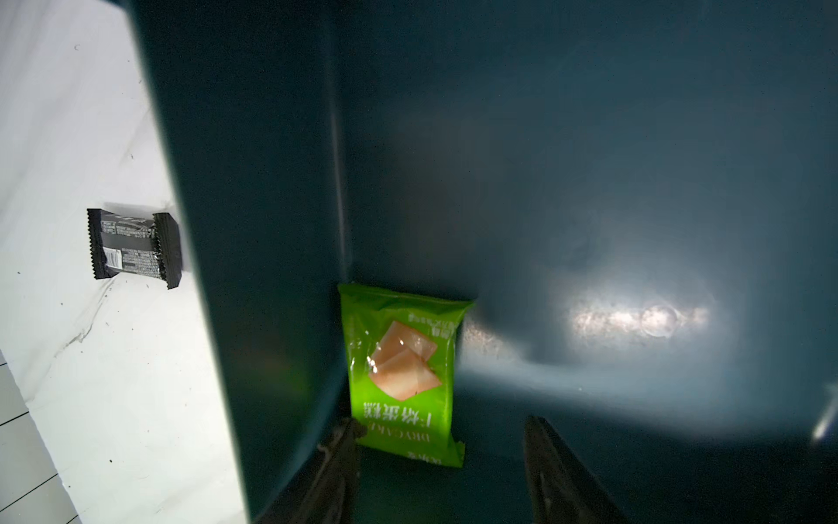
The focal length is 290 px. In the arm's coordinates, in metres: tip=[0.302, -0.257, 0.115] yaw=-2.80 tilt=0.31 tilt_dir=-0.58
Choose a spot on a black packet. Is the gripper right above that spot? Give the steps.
Black packet: pixel (132, 247)
Going straight down, the gripper lands at: (440, 388)
Gap right in the picture ≈ -0.244 m
Gap up in the picture ≈ 0.032 m
Picture right, in the arm's axes = (cos(yaw), sin(yaw)) = (cos(-2.80), sin(-2.80)) = (-0.942, -0.335)
Picture up, in the arm's axes = (-sin(yaw), cos(yaw)) = (0.335, -0.942)
Move = gap right × picture right + gap up × picture up = -0.244 × (-0.942, -0.335) + 0.032 × (0.335, -0.942) = (0.241, 0.052) m
Target = tip + move = (0.302, -0.257) + (0.241, 0.052) = (0.543, -0.205) m
Distance to move = √(0.241² + 0.052²) = 0.247 m
Lined up (within 0.02 m)? 0.247 ≥ 0.02, so no
